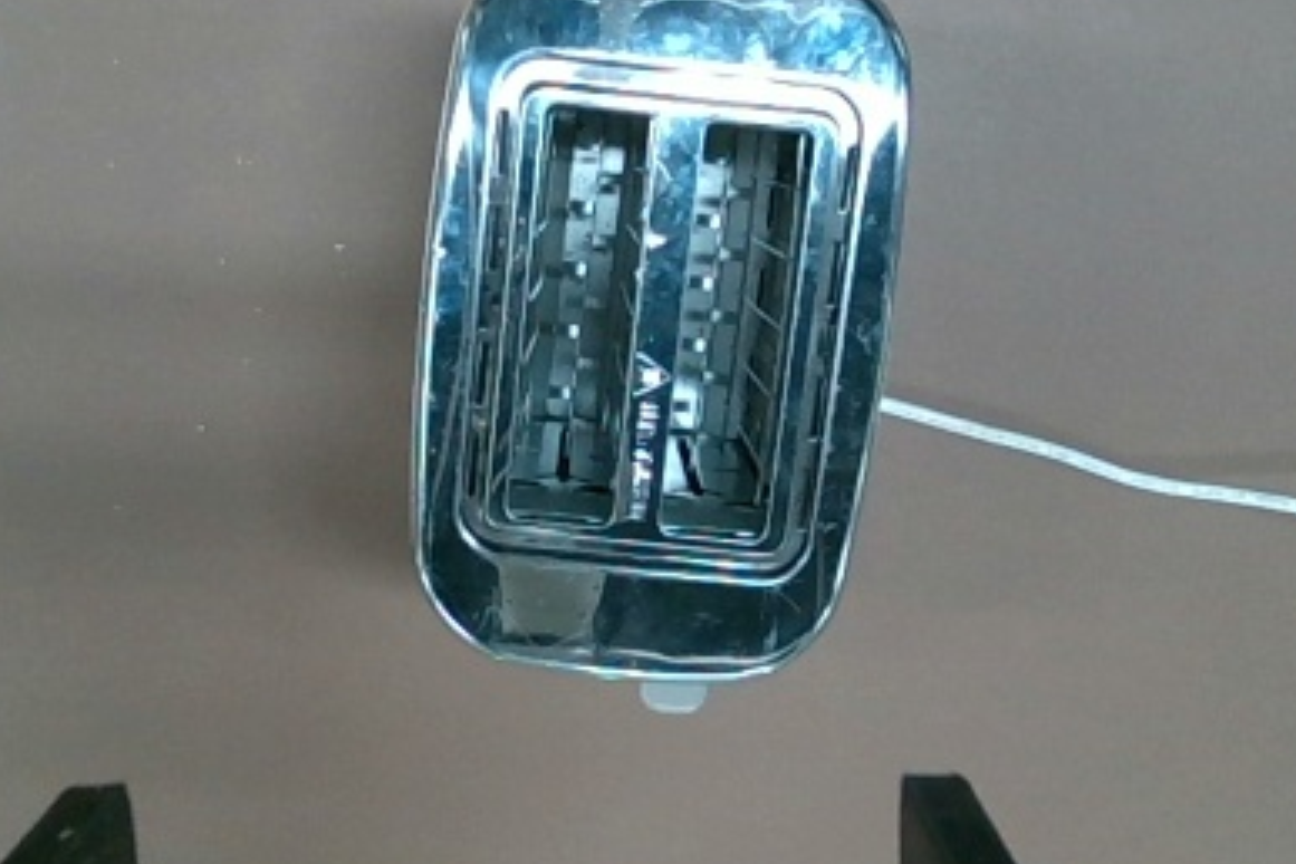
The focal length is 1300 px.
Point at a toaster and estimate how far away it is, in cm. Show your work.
Position in the image: (658, 346)
Edges: (422, 284), (885, 329)
Size in pixels = √((885 − 422)² + (329 − 284)²) = 465 px
True size ≈ 15.5 cm
Depth = focal length × true size / size in pixels = 1300 × 15.5 / 465 = 43.3 cm
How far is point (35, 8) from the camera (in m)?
0.585
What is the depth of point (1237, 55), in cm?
59.3
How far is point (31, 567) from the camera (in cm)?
62.4
